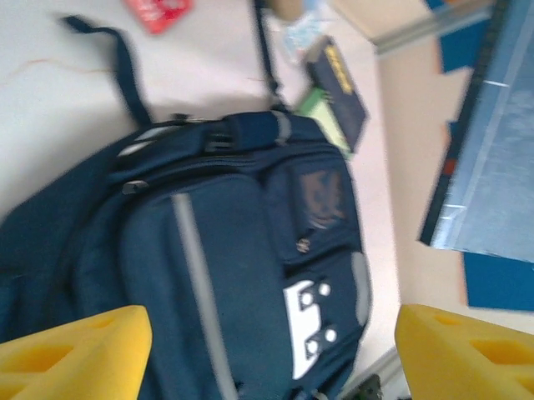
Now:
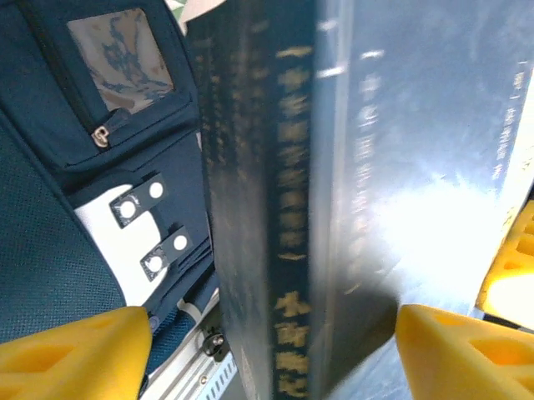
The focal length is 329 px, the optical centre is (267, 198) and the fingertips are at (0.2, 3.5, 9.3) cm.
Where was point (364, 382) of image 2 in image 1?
out of view
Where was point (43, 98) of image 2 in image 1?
[282, 218]
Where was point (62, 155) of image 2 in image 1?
[283, 253]
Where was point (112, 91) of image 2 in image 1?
[313, 217]
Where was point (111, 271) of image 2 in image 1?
[291, 342]
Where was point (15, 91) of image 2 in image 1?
[274, 212]
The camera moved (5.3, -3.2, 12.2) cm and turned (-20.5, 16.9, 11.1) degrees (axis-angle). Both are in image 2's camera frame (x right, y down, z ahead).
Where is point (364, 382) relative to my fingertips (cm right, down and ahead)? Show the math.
Same point in image 1: out of view, so can't triangulate
Estimated depth ≈ 9.6 cm
Right of the camera = (x − centre x) × depth ÷ focal length = (364 − 267) × 9.6 ÷ 329 = 2.8 cm
Down from the camera = (y − centre y) × depth ÷ focal length = (382 − 198) × 9.6 ÷ 329 = 5.4 cm
Offset = (right, down, depth) − fingertips = (2.8, 5.4, 9.6) − (0.2, 3.5, 9.3) = (2.6, 1.9, 0.3) cm
Between the fingers? no
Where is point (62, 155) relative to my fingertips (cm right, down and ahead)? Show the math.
Same point in image 1: (283, 253)
Lens distortion: small
With the camera's turn undone = (283, 253) rotated by (20.5, -16.9, -11.1) degrees = (183, 139)
Shift in x = 183 − 62 = 121 px
Pixels from centre = 183 − 267 = -84 px
Depth = (focal length × move right − pixels from centre × move ahead) ÷ shift = (329 × 5.3 − (-84) × 12.2) ÷ 121 = (1743.7 − (-1024.8)) ÷ 121 = 2768.5 ÷ 121 = 22.9 cm
Right of the camera ≈ -14.5 cm
Down from the camera ≈ -3.0 cm
Offset = (right, down, depth) − fingertips = (-14.5, -3.0, 22.9) − (0.2, 3.5, 9.3) = (-14.7, -6.5, 13.6) cm
Between the fingers? no
